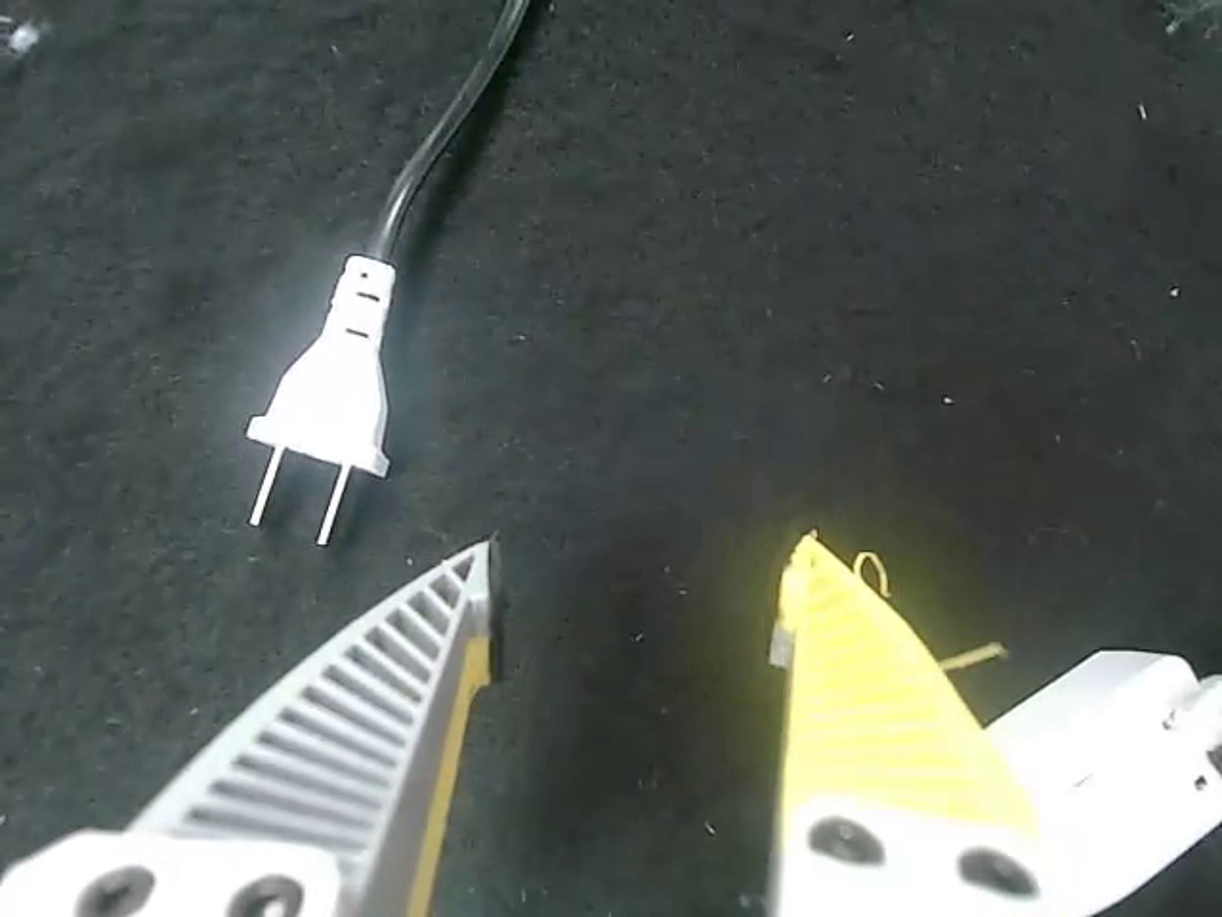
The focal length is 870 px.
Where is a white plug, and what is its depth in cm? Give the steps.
Position in the image: (325, 415)
Edge pixels: (273, 398), (385, 401)
Apparent size = √((385 − 273)² + (401 − 398)²) = 112 px
Actual size ≈ 1.9 cm
Depth = focal length × actual size ÷ apparent size = 870 × 1.9 ÷ 112 = 14.8 cm
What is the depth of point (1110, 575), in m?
0.18
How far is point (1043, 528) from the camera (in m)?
0.18
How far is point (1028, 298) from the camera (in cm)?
18.8
